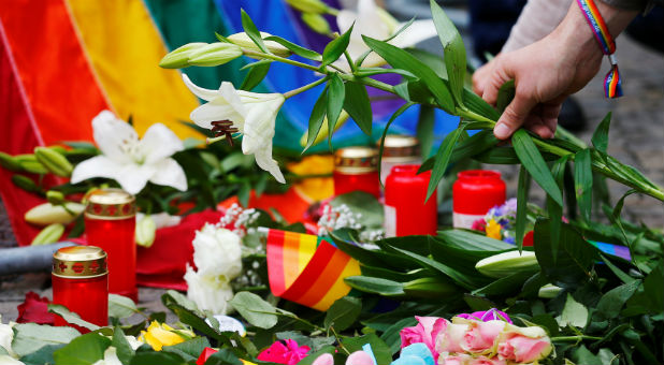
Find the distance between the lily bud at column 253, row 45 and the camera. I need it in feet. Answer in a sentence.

It's 4.1 feet away.

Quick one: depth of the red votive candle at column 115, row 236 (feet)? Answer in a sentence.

That's 5.2 feet.

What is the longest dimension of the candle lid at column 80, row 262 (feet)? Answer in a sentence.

It's about 0.2 feet long.

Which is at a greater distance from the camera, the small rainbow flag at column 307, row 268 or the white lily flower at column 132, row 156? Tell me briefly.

The white lily flower.

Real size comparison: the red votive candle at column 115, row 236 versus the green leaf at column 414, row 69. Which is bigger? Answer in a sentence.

The bigger one is the red votive candle.

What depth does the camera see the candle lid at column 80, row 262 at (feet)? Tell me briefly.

About 4.4 feet.

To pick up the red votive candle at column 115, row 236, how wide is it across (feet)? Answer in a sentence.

My estimate is 0.2 feet.

